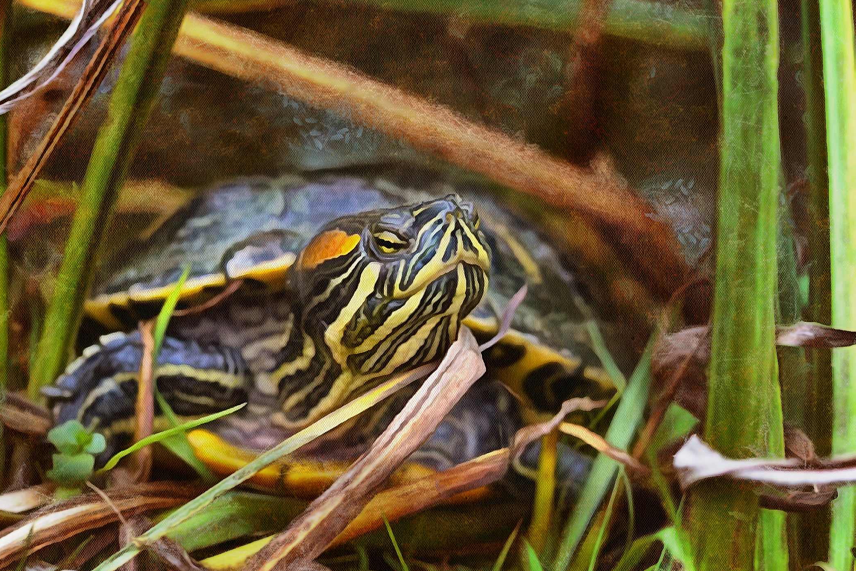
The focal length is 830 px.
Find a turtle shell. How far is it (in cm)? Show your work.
Position in the image: (320, 198)
Endpoints: (158, 230), (591, 317)
Size in pixels = √((591 - 158)² + (317 - 230)²) = 442 px
Real size ≈ 15.2 cm
Distance from the camera = focal length × real size / size in pixels = 830 × 15.2 / 442 = 28.5 cm
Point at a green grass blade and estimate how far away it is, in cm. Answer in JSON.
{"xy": [605, 465], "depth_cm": 22.1}
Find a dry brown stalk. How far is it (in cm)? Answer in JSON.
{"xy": [64, 526], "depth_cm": 20.4}
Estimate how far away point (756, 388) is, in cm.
18.8
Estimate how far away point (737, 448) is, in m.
0.189
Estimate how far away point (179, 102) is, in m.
0.234
